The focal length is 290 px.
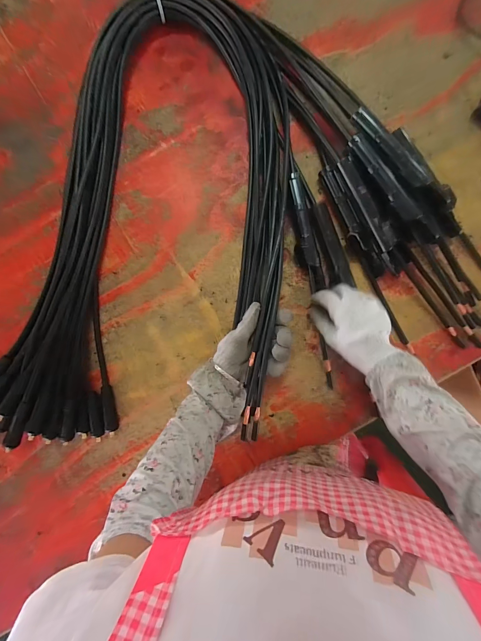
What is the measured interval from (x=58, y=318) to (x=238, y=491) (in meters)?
0.370

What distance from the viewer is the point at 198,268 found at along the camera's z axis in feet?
1.604

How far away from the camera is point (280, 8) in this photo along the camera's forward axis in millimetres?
472

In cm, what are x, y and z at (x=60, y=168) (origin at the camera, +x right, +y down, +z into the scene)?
(-30.0, -25.5, 47.5)

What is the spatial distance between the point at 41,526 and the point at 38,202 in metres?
0.545

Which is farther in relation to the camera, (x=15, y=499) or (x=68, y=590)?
(x=15, y=499)

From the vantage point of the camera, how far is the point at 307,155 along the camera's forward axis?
48.2 cm

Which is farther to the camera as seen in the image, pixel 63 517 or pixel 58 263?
pixel 63 517

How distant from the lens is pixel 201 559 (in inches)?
8.23

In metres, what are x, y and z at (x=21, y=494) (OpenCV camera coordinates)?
(-0.369, 0.291, 0.499)

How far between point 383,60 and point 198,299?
50.4 cm

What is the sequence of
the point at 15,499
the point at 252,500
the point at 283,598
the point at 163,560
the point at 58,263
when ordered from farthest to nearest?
1. the point at 15,499
2. the point at 58,263
3. the point at 252,500
4. the point at 163,560
5. the point at 283,598

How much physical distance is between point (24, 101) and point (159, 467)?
61.0 cm

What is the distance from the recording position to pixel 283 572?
20.1cm

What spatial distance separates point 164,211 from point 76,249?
0.499 ft

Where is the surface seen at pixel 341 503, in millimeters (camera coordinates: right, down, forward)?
(83, 148, 244)

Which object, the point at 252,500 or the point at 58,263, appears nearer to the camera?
the point at 252,500

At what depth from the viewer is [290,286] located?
1.598 feet

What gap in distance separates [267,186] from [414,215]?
0.730 feet

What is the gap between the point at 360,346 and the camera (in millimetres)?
392

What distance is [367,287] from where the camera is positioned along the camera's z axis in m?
0.485

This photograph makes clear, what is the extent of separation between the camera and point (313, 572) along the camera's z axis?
200 mm

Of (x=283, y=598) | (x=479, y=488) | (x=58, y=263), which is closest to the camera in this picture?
(x=283, y=598)
